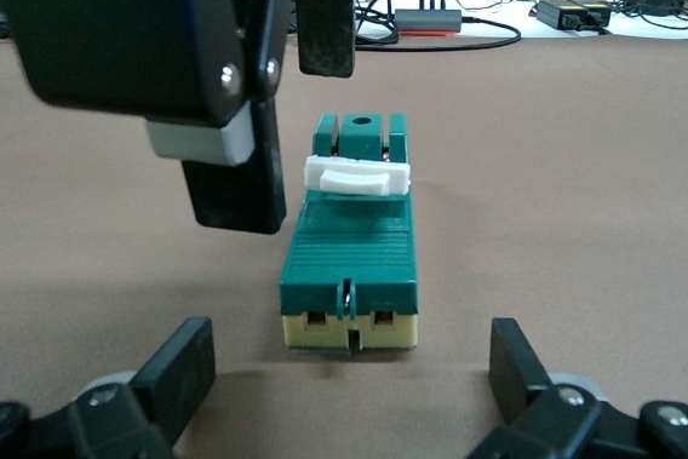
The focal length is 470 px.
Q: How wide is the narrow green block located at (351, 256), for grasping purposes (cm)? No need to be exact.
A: 4 cm
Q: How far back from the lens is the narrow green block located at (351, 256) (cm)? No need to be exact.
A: 15 cm
